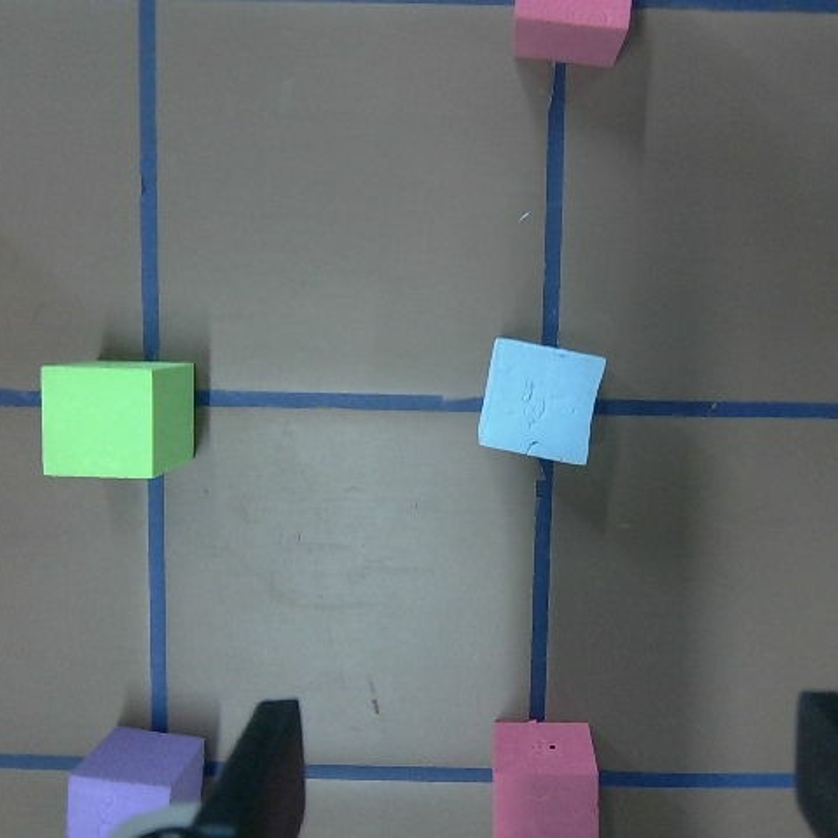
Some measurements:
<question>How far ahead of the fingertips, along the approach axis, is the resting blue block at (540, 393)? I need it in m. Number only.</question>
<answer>0.285</answer>
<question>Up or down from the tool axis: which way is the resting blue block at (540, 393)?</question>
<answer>up</answer>
